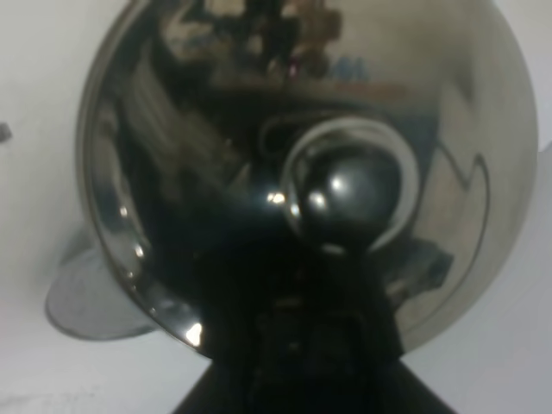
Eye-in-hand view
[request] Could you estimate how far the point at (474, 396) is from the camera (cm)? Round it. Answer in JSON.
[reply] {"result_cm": 47}
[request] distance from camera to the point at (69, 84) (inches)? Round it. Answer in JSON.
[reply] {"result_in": 7}
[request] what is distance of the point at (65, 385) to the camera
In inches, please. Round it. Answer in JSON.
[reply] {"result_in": 13}
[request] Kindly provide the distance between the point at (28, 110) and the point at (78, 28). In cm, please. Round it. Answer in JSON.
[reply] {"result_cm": 4}
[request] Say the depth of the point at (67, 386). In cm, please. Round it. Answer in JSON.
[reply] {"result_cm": 33}
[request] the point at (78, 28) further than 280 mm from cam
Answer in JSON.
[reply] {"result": false}
